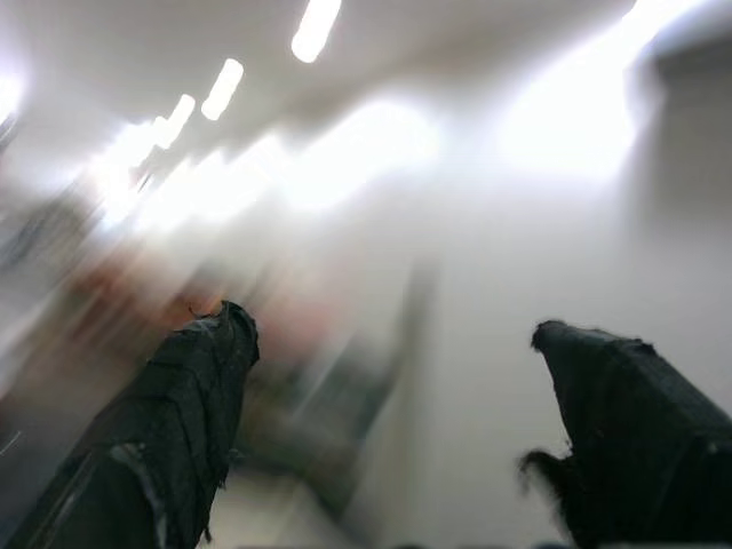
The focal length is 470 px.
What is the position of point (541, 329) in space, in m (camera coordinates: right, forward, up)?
(0.039, 0.109, -0.012)

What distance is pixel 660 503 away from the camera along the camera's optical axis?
67 mm

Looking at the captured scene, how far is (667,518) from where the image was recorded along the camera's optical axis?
6.6cm

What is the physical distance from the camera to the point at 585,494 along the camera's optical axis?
0.265 feet

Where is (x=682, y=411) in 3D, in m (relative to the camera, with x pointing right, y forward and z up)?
(0.045, 0.067, -0.019)

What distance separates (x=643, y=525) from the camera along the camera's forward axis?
69 millimetres

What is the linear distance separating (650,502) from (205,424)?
0.069 m

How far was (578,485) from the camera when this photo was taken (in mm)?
83

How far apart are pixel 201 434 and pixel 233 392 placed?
0.041 feet

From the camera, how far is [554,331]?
102 millimetres

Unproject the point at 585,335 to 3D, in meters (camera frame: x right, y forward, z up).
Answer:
(0.042, 0.092, -0.012)

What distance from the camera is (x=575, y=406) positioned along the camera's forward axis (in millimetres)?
89

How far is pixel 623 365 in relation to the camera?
7.8 cm

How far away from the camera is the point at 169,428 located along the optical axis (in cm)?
6.7

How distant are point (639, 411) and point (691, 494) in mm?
12
